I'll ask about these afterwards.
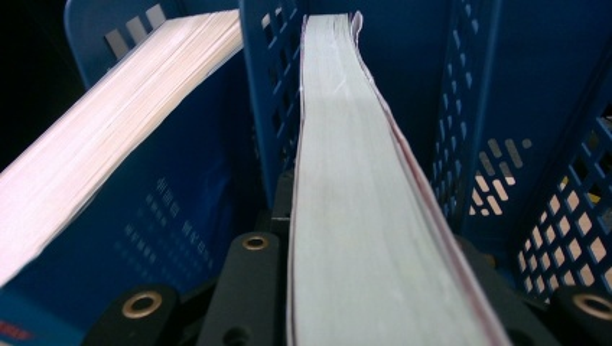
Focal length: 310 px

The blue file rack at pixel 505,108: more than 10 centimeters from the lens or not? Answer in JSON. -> {"value": true}
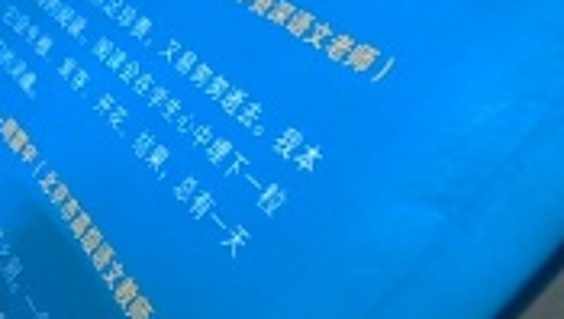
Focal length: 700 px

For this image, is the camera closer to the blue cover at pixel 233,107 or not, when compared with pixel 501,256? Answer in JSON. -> {"value": false}
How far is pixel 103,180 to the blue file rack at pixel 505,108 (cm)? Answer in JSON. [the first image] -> {"value_cm": 22.2}
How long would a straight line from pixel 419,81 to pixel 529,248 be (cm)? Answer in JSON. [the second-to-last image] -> {"value_cm": 17.5}
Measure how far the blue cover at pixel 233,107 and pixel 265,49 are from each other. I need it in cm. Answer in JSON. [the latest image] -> {"value_cm": 0.9}
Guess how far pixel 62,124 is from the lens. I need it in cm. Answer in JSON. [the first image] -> {"value_cm": 10.6}
